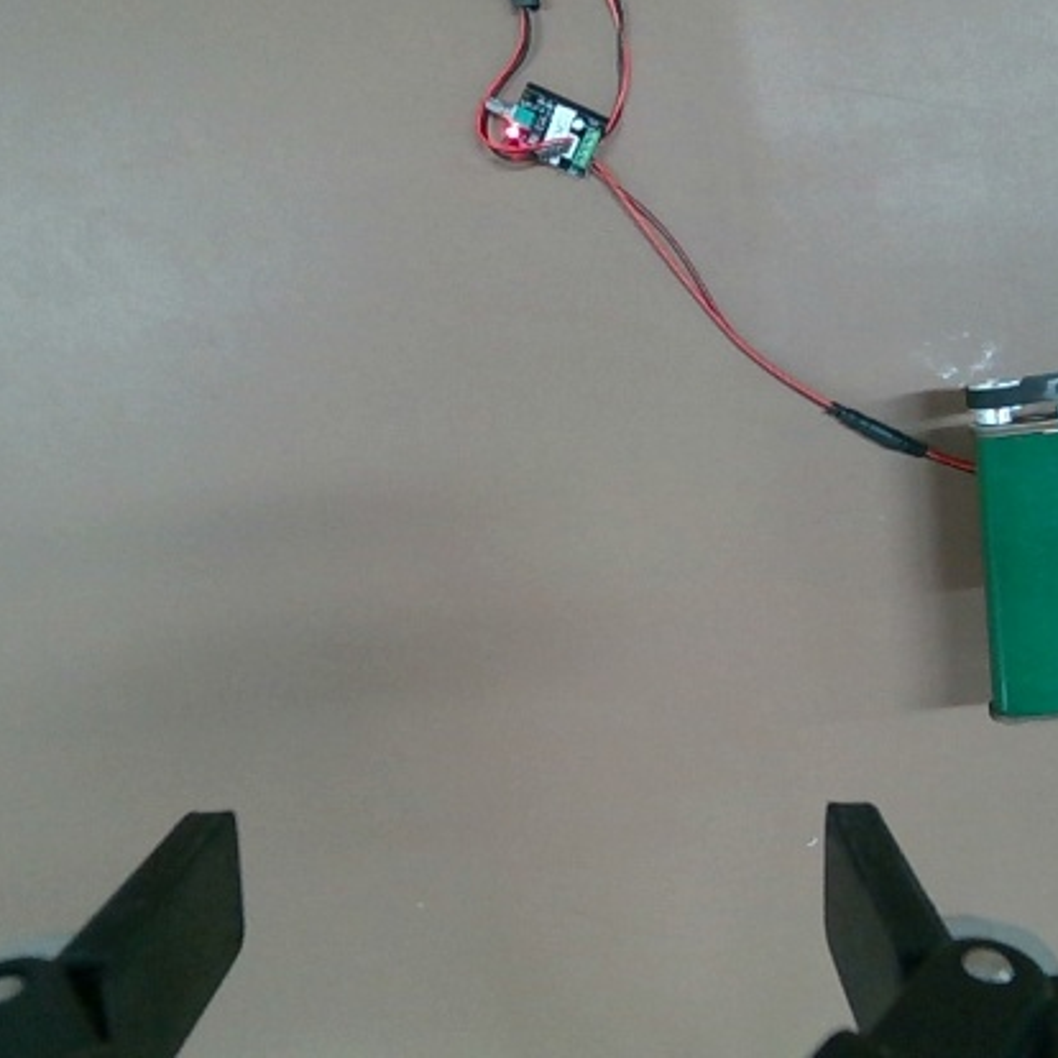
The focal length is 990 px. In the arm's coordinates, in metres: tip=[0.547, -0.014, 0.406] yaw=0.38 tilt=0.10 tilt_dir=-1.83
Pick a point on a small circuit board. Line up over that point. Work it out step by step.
Small circuit board: pixel (555, 123)
Spot straight below the gripper: (627, 441)
Error right in the image ≈ -0.035 m
Error up in the image ≈ 0.177 m
Image right, in the arm's axes = (cos(yaw), sin(yaw)) = (cos(0.38), sin(0.38)) = (0.929, 0.371)
Image up, in the arm's axes = (-sin(yaw), cos(yaw)) = (-0.371, 0.929)
Move = error right * image right + error up * image up = -0.035 * (0.929, 0.371) + 0.177 * (-0.371, 0.929) = (-0.098, 0.151) m
Target = tip + move = (0.547, -0.014) + (-0.098, 0.151) = (0.449, 0.137) m
Distance to move = sqrt((-0.098)^2 + 0.151^2) = 0.180 m
Lined up before the move (within 0.02 m)? 0.180 >= 0.02, so no
